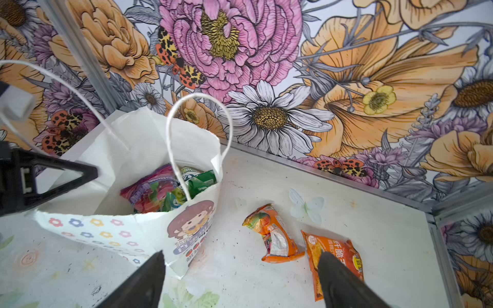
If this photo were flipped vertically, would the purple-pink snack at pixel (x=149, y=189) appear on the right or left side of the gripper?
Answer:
left
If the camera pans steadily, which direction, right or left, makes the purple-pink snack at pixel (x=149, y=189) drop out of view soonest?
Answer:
right
